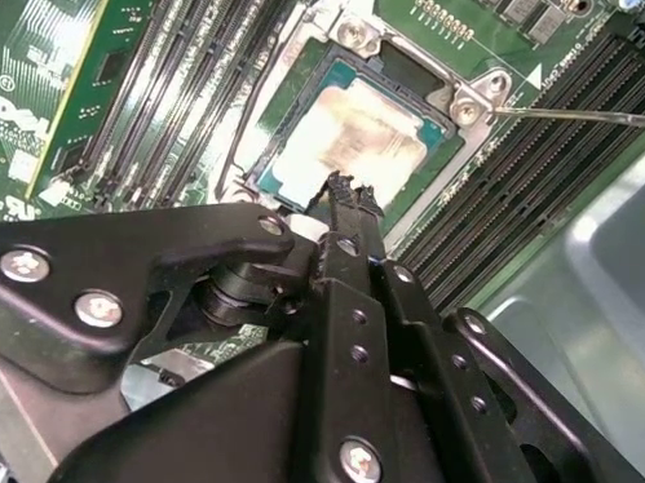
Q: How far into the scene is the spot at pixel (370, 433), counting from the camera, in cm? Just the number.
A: 6.7
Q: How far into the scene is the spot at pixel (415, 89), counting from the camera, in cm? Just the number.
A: 17.2
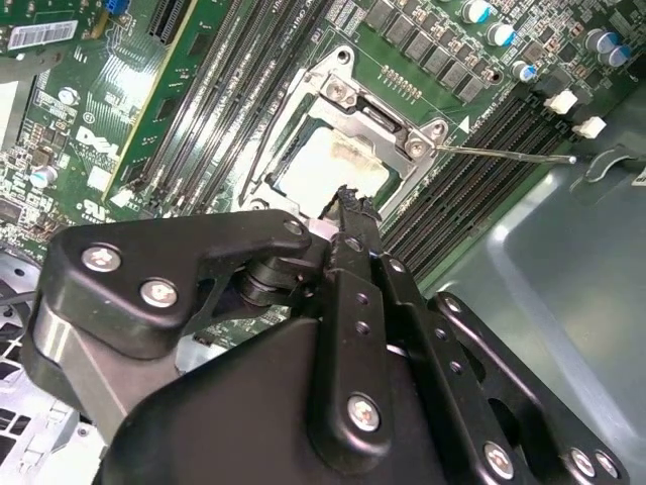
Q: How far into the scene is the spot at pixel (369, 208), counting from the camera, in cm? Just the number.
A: 15.8
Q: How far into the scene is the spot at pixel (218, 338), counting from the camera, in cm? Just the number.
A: 26.3
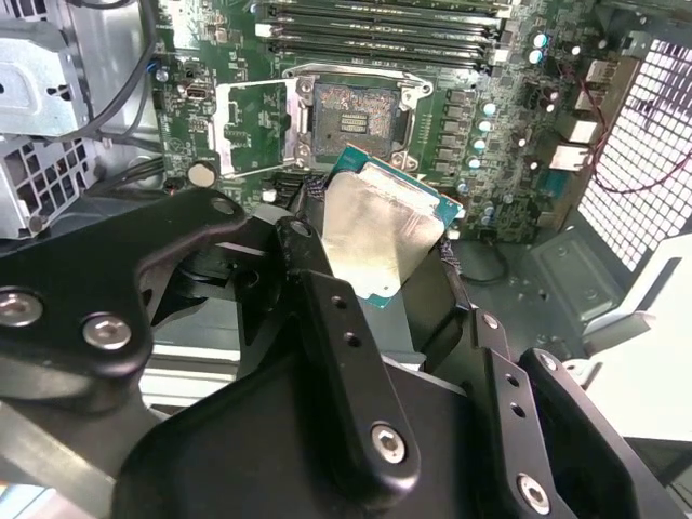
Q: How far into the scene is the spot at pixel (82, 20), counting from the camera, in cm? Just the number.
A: 28.5
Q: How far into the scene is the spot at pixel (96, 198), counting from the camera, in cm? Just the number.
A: 34.9
